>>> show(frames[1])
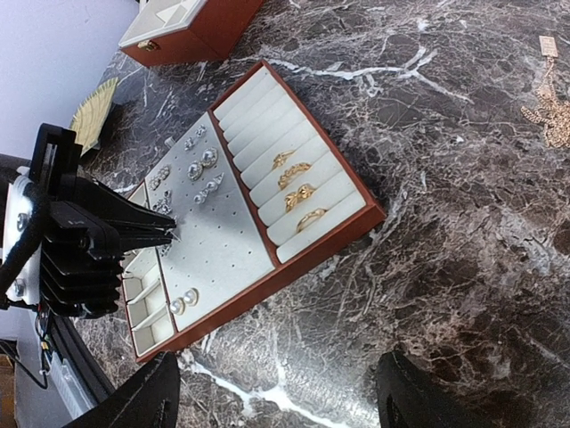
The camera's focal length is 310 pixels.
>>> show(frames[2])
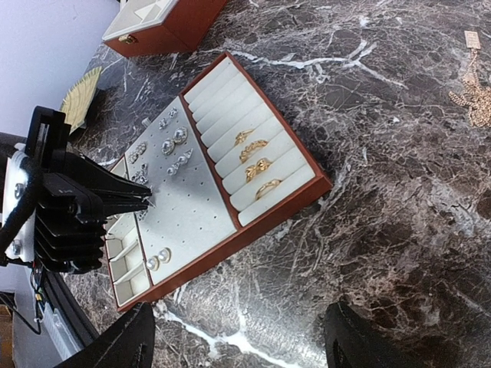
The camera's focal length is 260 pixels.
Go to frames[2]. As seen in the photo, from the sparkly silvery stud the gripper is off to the right.
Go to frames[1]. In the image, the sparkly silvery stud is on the left.
